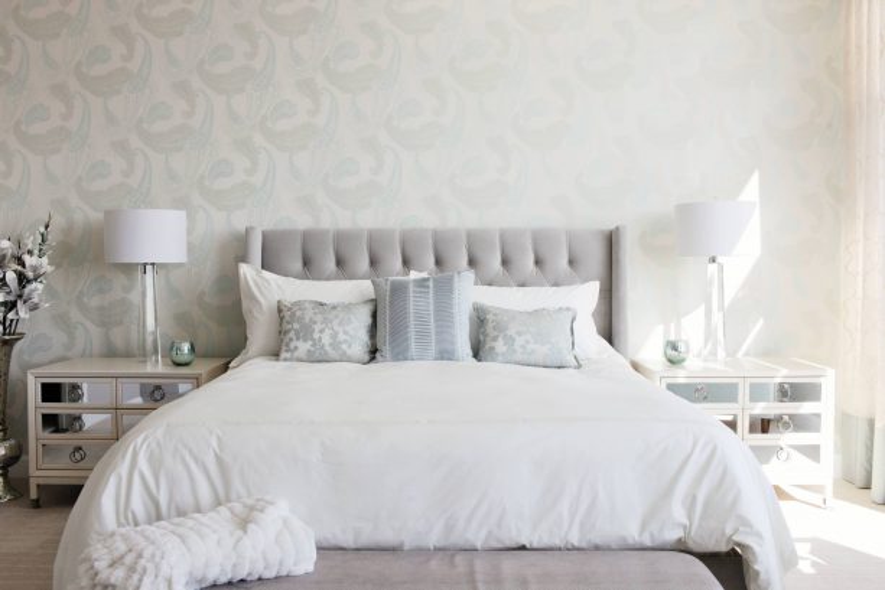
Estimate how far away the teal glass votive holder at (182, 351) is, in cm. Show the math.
Endpoints: (182, 339), (182, 366)
Real span: about 13.4 cm
Span in pixels = 366 - 339 = 27 px
Focal length: about 700 px
Depth = focal length * real span / span in pixels = 700 * 13.4 / 27 = 347.4 cm
